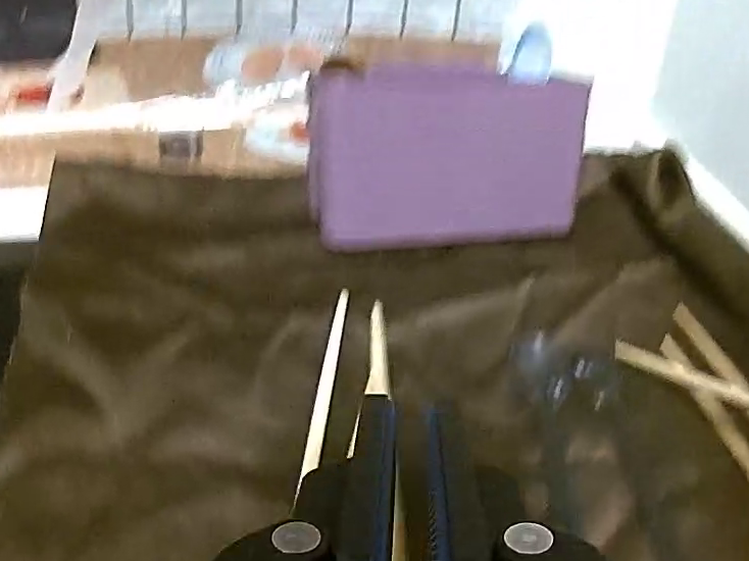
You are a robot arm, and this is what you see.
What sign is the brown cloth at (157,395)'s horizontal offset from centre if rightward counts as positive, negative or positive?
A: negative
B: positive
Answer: A
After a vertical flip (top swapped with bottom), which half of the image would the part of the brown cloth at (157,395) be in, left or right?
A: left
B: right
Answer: A
